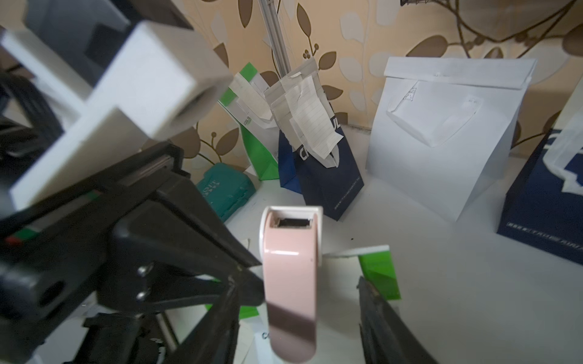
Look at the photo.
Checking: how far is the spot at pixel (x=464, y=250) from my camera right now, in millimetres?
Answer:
365 millimetres.
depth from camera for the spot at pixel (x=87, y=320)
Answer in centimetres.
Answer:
30.2 centimetres.
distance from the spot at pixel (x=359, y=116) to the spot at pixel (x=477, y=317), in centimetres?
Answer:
55.4 centimetres.
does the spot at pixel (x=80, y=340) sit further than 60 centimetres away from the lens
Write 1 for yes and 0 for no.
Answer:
0
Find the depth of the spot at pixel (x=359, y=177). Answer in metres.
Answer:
0.491 metres.
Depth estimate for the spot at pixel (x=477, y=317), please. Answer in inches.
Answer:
11.9 inches.
